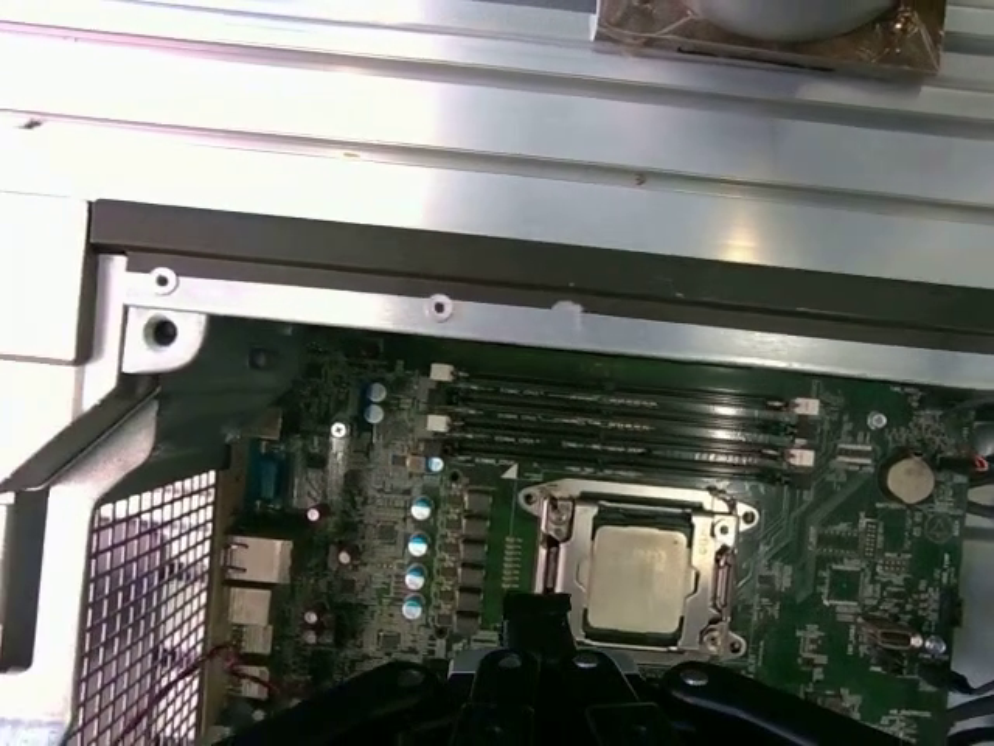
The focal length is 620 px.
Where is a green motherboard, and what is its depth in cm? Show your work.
Location: (437, 474)
Edges: (233, 525), (957, 571)
Size in pixels = sqrt((957 - 233)**2 + (571 - 525)**2) = 725 px
Real size ~ 30.4 cm
Distance = focal length * real size / size in pixels = 620 * 30.4 / 725 = 26.0 cm
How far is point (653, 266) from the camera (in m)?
0.110
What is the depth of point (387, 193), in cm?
28.2
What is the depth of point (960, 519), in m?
0.264
